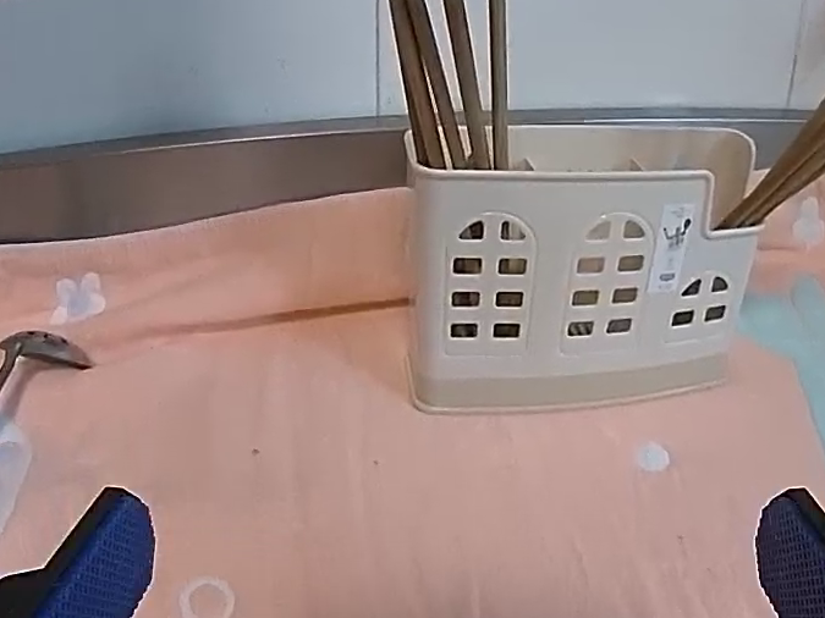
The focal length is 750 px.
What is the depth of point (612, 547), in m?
0.33
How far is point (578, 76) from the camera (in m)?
0.51
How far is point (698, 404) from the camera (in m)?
0.42
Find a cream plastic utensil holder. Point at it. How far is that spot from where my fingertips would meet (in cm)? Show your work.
Where the fingertips would meet: pixel (453, 479), depth: about 13.1 cm
Cream plastic utensil holder: pixel (572, 280), depth: about 37.6 cm
Ahead = object depth - fingertip depth = 37.6 - 13.1 = 24.5 cm
Right of the fingertips: about 5.9 cm
Down from the fingertips: about -3.7 cm
Straight-line distance = sqrt(ahead^2 + right^2 + down^2) = sqrt(24.5^2 + 5.9^2 + (-3.7)^2) = 25.5 cm
